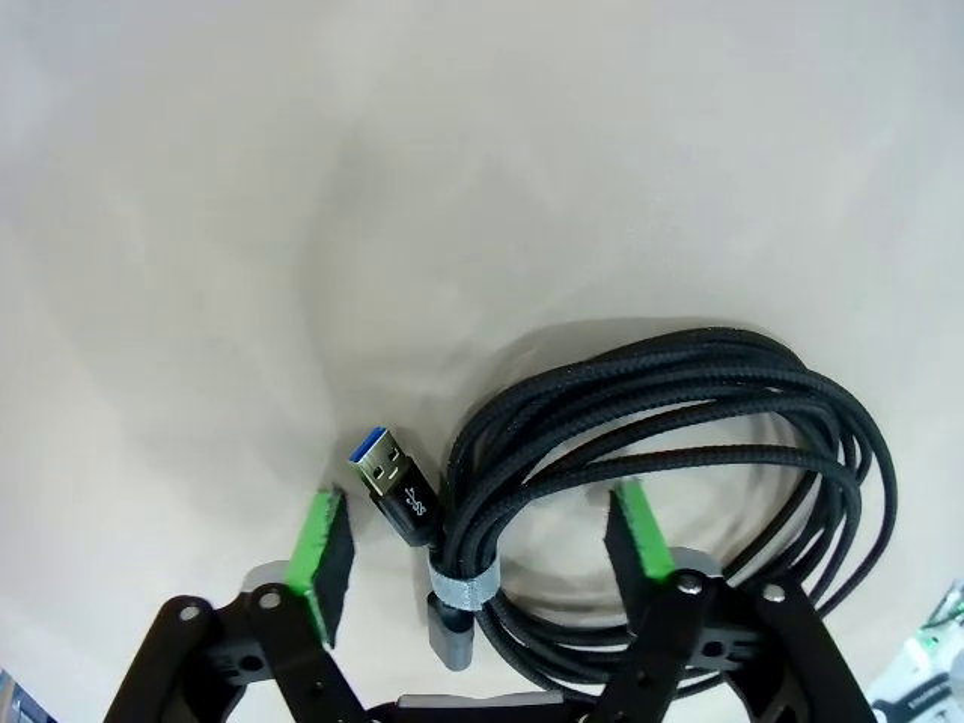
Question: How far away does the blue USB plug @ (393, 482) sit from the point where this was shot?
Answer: 13.0 cm

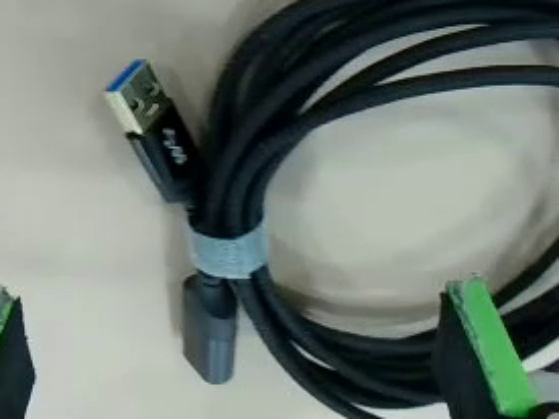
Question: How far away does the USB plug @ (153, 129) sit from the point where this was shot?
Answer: 16.3 cm

